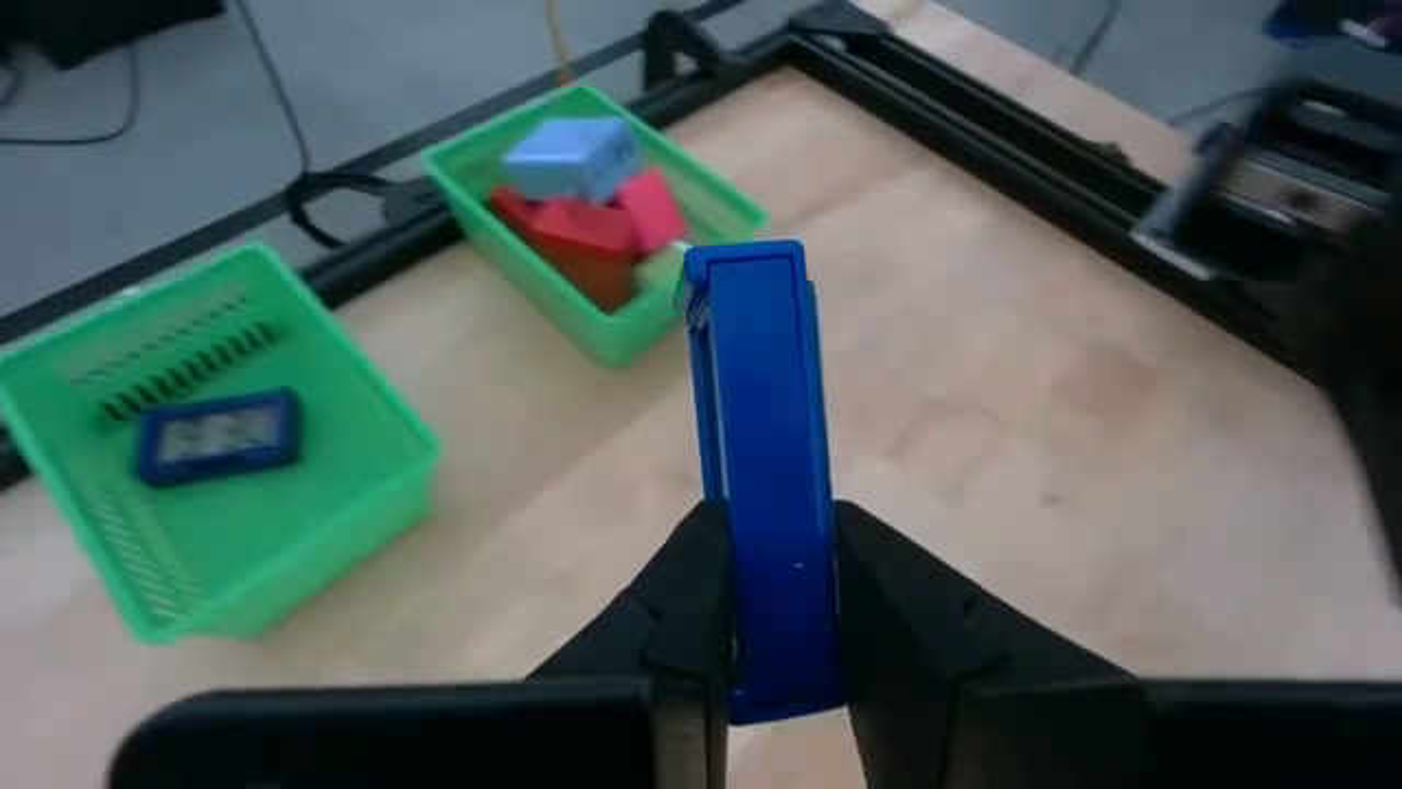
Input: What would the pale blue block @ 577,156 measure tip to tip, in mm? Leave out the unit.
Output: 70
